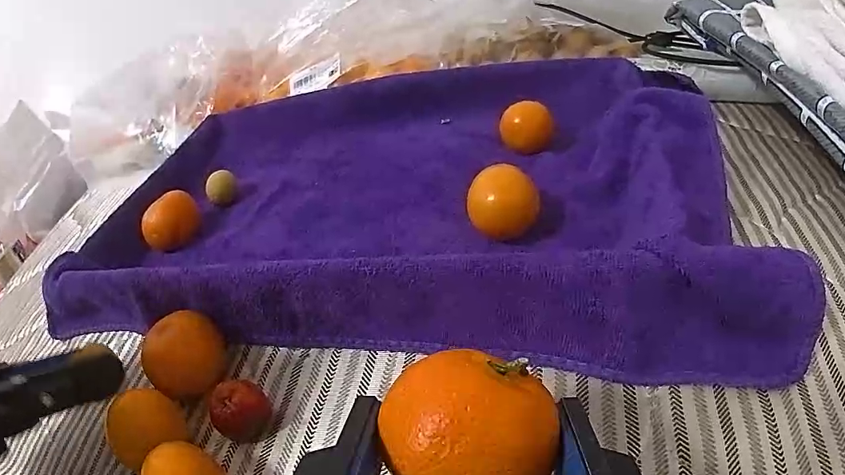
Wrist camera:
1. 60mm wide hole, the small orange fruit at x=504, y=204 pass or not
Yes
2. Estimate depth: the small orange fruit at x=504, y=204.
201mm
